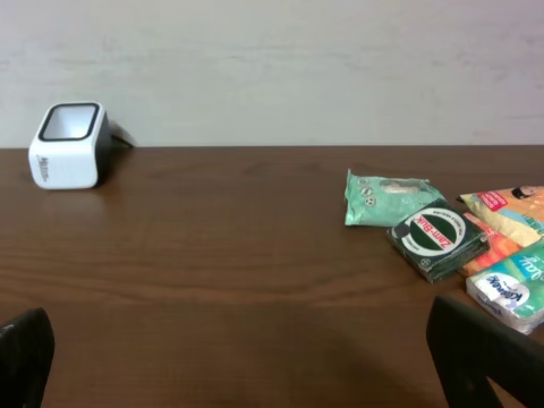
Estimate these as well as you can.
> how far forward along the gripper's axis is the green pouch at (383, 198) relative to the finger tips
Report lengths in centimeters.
30.4
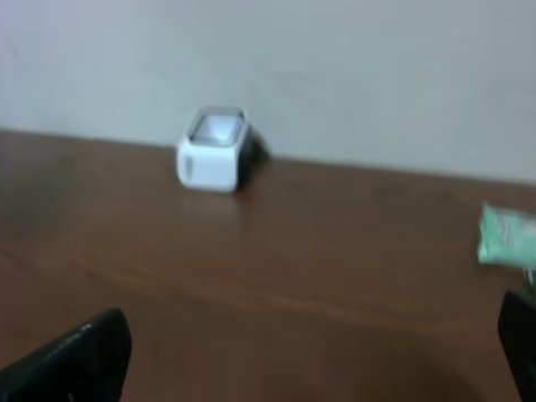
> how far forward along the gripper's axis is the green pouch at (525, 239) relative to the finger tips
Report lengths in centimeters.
26.7
